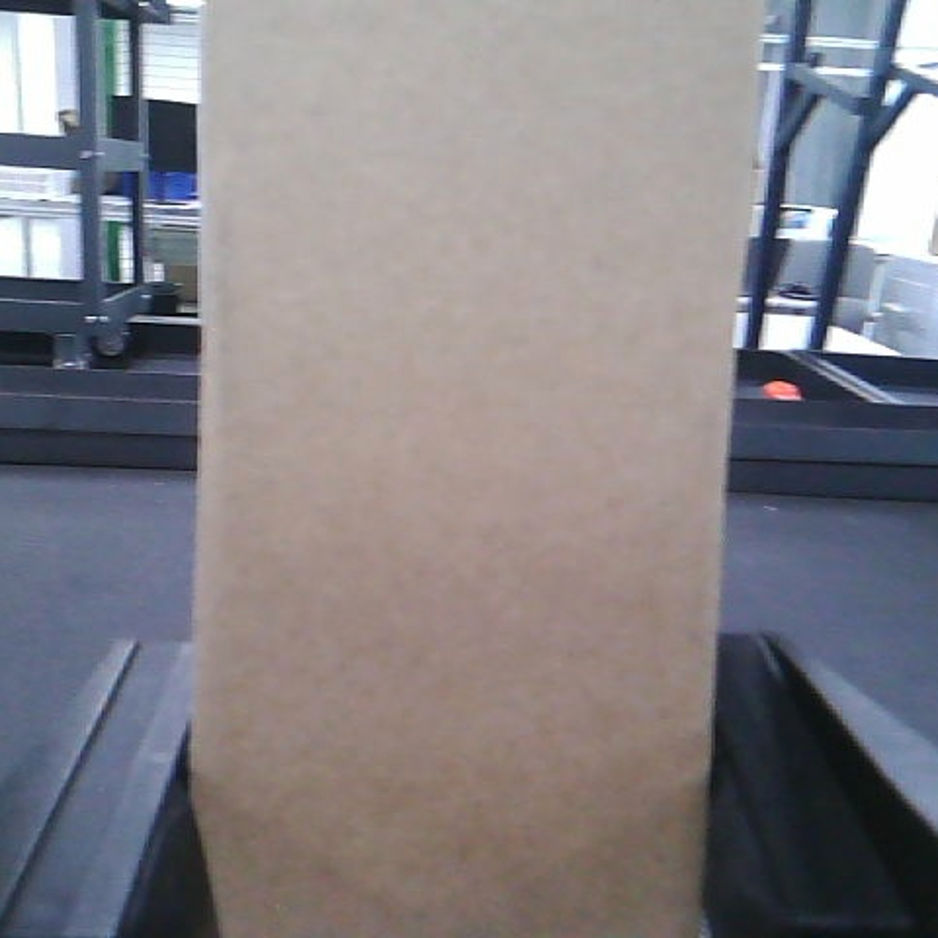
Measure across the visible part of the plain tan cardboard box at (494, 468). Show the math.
Real size ≈ 5.0 cm
Endpoints: (199, 465), (725, 471)
Size in the image = √((725 - 199)² + (471 - 465)²) = 526 px
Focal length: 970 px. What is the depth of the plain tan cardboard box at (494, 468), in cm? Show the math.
Depth = focal length · real size / size in the image = 970 · 5.0 / 526 = 9.2 cm
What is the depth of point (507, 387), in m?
0.091
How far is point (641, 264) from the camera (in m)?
0.090
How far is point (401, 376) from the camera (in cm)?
9.1
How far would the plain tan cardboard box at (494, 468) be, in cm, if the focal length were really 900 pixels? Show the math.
Depth = focal length · real size / size in the image = 900 · 5.0 / 526 = 8.6 cm
